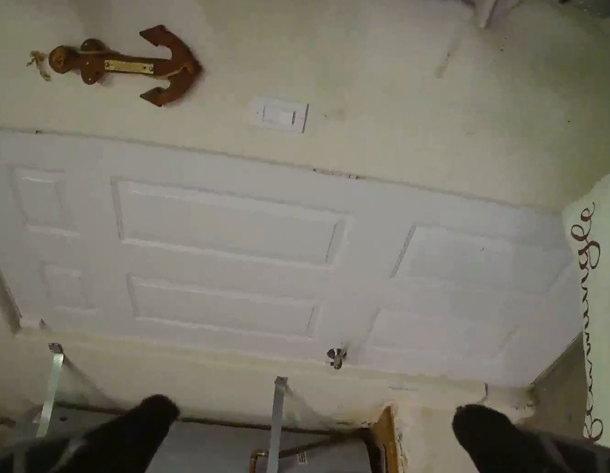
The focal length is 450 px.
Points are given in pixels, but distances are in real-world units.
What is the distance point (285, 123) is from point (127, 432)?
0.946m

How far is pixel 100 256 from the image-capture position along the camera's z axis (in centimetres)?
130.7

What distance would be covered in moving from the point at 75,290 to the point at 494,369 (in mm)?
1525

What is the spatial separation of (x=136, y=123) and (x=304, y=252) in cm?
55.3

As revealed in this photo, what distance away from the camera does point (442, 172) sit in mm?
1060

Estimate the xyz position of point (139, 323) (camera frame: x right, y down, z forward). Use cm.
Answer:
(-57.3, 29.1, 150.1)

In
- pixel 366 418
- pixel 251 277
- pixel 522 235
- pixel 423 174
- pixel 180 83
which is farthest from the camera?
pixel 366 418

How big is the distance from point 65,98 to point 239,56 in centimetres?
39.8

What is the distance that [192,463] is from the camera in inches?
60.19

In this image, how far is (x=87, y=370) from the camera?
1.640 meters

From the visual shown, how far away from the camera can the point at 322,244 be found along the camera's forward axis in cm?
125.5

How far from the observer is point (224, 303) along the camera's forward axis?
142.9 cm

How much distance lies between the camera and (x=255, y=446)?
1633 millimetres

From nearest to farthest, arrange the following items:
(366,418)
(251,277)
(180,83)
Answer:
(180,83) → (251,277) → (366,418)

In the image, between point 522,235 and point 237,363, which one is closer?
point 522,235

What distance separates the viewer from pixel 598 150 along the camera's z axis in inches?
39.44

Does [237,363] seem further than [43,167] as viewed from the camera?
Yes

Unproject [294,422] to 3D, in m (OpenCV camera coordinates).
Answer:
(-0.046, 0.795, 1.841)

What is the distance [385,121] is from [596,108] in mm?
467

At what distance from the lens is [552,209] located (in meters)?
1.119

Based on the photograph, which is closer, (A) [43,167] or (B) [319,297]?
(A) [43,167]

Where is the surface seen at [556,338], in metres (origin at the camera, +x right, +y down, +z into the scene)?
(0.893, 0.343, 1.483)

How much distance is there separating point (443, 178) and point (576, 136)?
0.314 m
